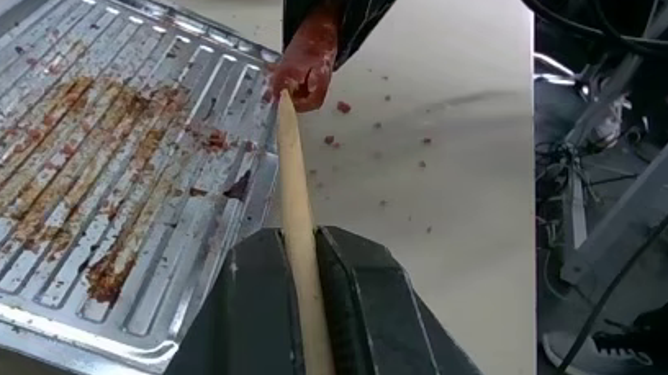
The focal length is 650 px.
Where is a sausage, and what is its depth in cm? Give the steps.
Pixel: (303, 72)
Edges: (292, 41), (336, 53)
Span in pixels = √((336 - 292)² + (53 - 41)²) = 46 px
True span ≈ 1.5 cm
Depth = focal length × true span / span in pixels = 650 × 1.5 / 46 = 21.2 cm
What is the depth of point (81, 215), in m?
0.21
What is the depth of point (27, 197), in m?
0.21
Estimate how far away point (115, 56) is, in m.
0.30
